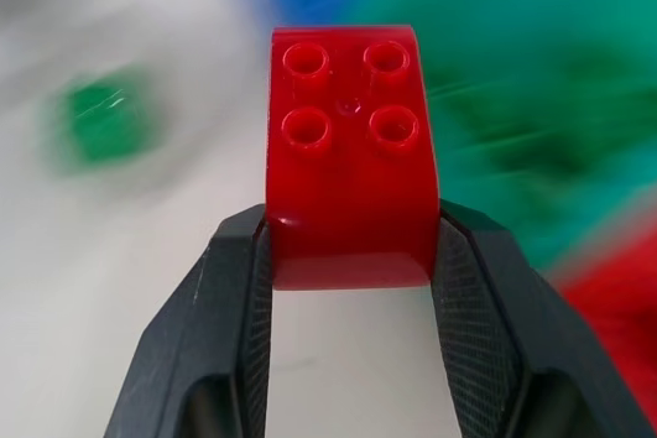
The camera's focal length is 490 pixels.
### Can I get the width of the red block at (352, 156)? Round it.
Approx. 3 cm

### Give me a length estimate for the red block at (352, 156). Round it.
Approx. 6 cm

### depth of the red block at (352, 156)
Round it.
Approx. 9 cm

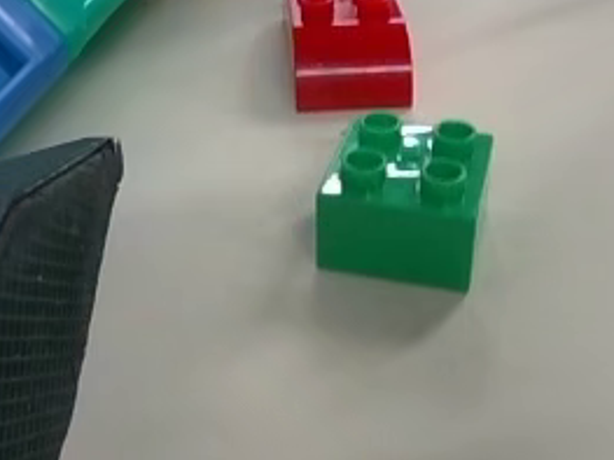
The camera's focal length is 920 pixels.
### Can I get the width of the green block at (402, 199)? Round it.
Approx. 3 cm

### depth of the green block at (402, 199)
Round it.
Approx. 18 cm

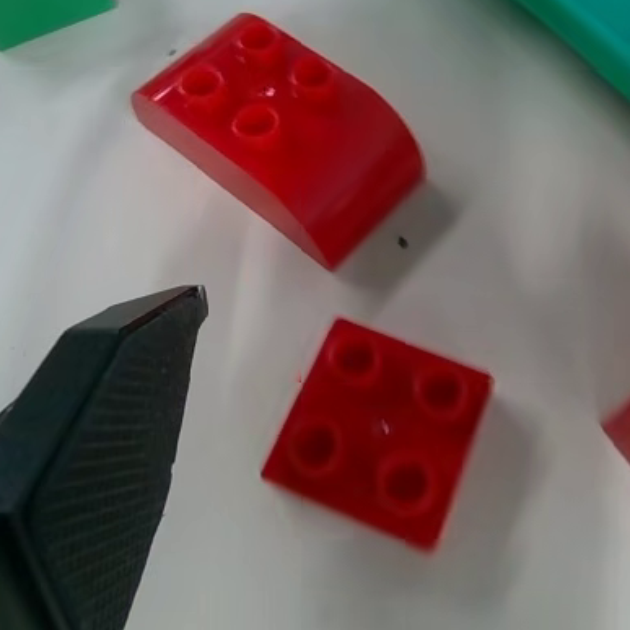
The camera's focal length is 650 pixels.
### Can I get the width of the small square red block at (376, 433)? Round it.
Approx. 3 cm

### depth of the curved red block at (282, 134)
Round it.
Approx. 13 cm

